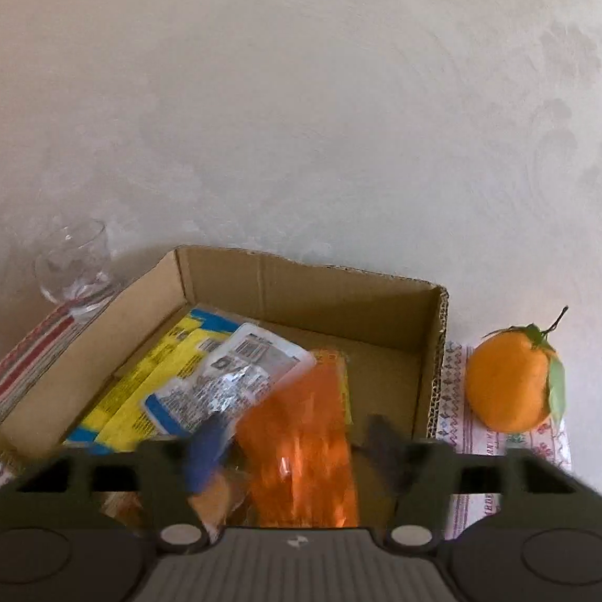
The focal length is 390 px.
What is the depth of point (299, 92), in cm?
26.3
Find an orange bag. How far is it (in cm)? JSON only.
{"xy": [291, 438], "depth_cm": 23.2}
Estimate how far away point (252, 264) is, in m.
0.343
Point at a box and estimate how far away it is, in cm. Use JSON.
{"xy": [387, 323], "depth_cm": 33.0}
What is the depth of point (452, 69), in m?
0.216
